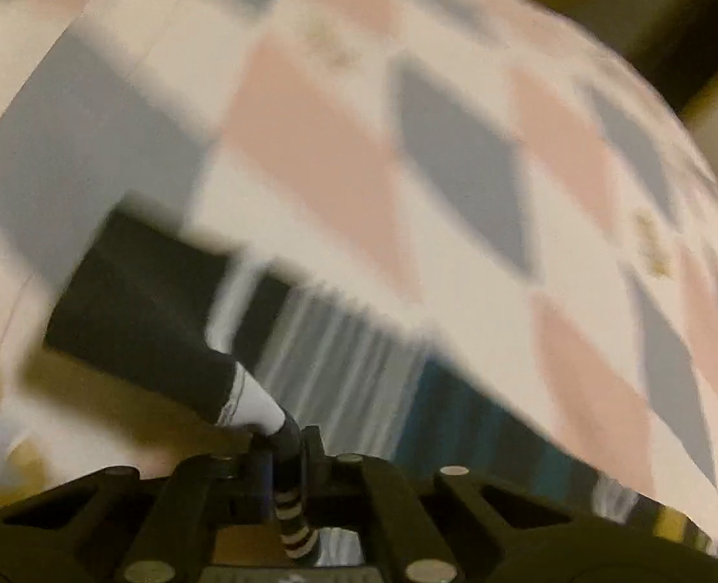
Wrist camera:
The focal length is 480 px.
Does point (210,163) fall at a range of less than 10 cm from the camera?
no

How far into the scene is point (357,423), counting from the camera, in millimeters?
196 mm

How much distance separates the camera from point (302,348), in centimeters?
19.9 cm

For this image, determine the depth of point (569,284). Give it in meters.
0.347 m

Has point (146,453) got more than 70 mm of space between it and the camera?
yes

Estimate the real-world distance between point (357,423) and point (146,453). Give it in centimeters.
8.7 cm

